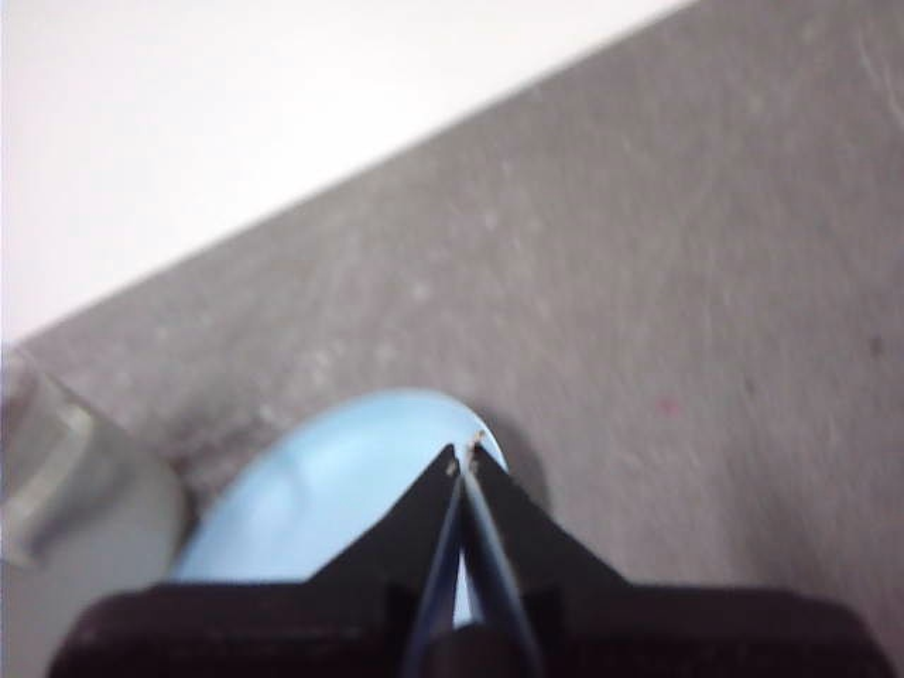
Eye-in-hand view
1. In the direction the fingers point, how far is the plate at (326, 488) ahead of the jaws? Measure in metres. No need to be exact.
0.20m or so.
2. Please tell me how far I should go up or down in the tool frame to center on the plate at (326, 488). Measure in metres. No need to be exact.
The gripper should go 0.15m down.
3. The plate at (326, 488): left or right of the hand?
Hmm, left.
